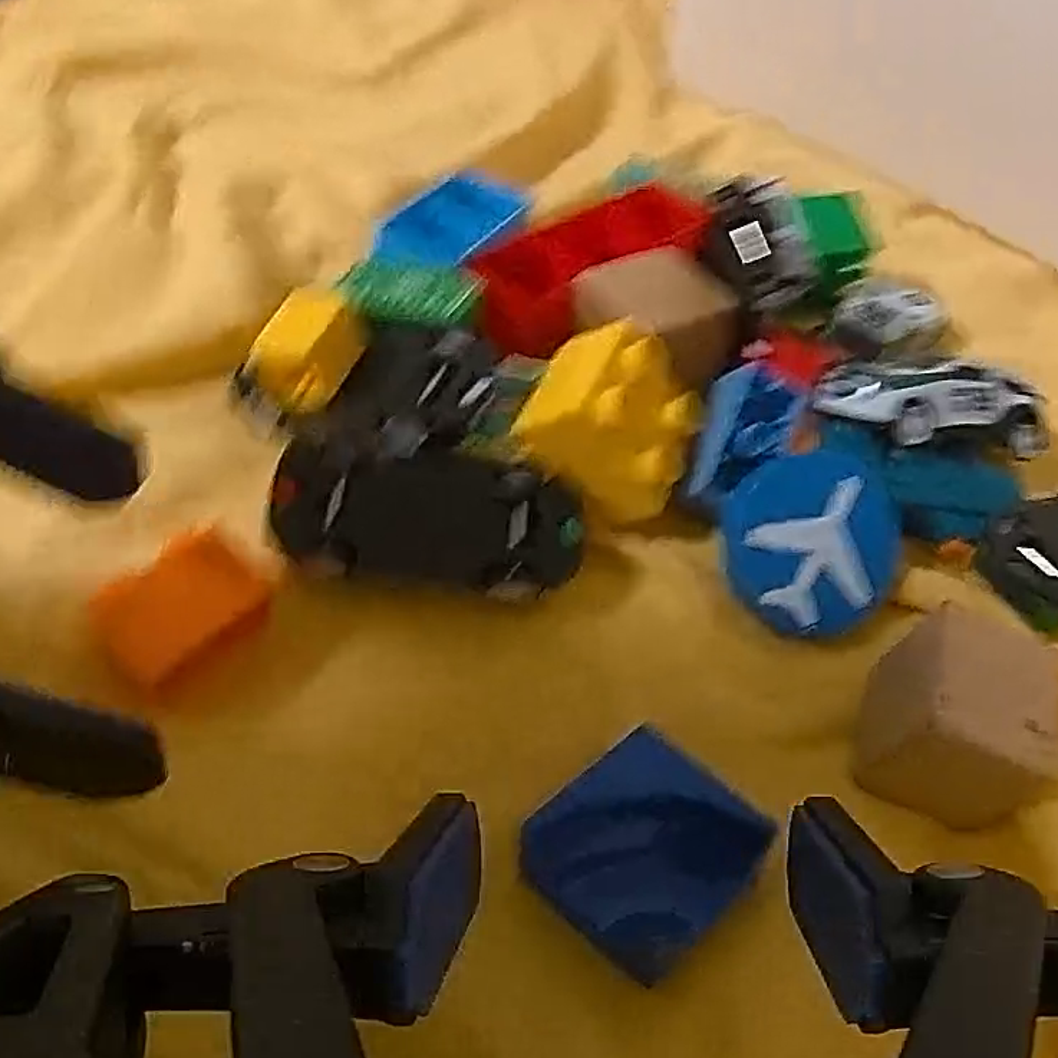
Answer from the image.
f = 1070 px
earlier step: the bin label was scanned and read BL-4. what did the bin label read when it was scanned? it read BL-4
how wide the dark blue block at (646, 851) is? about 3.4 centimetres
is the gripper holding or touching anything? no, it isn't holding anything, though a dark blue block sits between its jaws.
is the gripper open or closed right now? it's open
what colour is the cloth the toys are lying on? the cloth is yellow.
